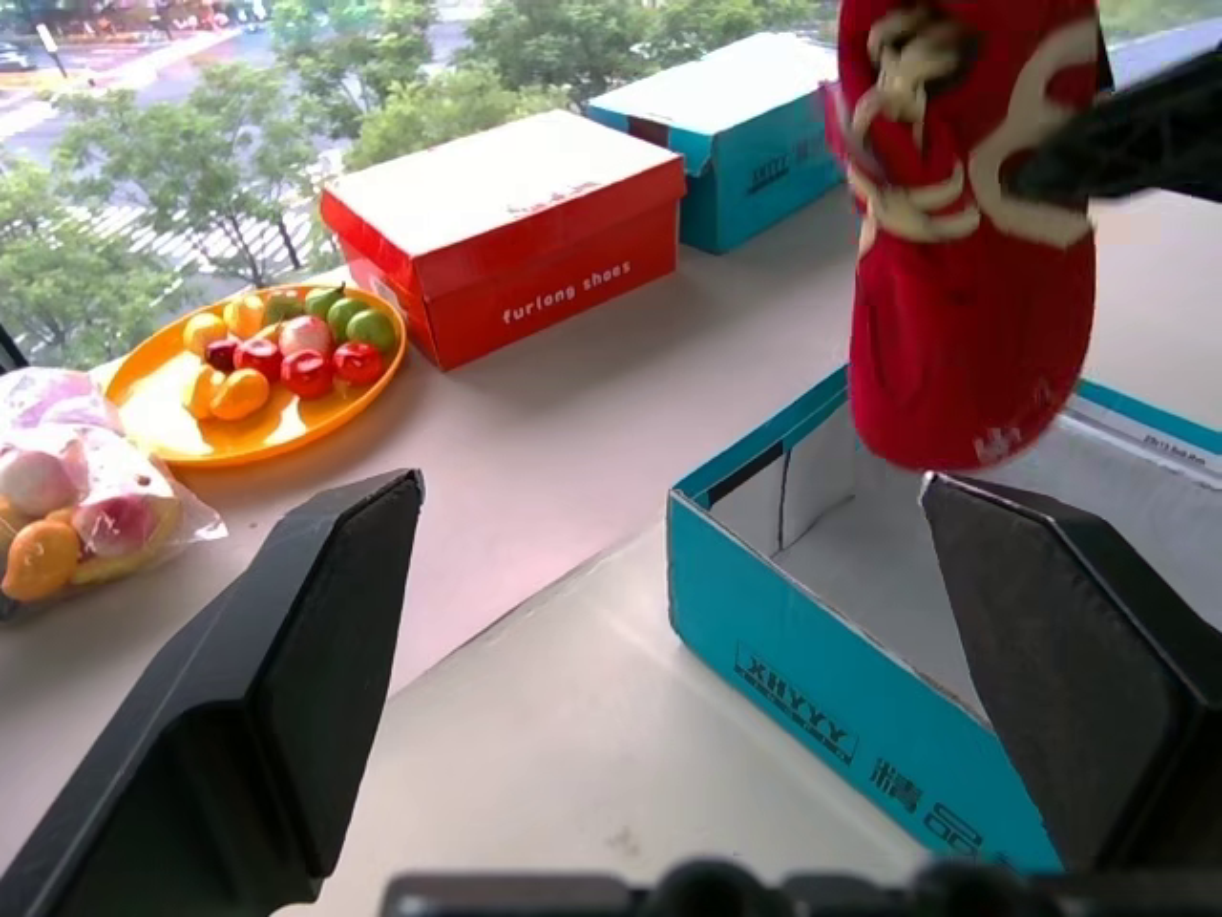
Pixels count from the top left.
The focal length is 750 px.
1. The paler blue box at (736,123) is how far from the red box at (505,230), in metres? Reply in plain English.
Measured in 3D, the distance from the red box at (505,230) to the paler blue box at (736,123) is 0.186 metres.
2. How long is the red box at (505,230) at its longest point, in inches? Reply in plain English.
Measured along its longest side, the red box at (505,230) is about 8.7 inches.
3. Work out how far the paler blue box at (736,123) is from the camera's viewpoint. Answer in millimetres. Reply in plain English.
The paler blue box at (736,123) has a depth from the camera of 509 millimetres.
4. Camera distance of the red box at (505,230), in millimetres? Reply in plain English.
The range from the camera to the red box at (505,230) is 445 millimetres.
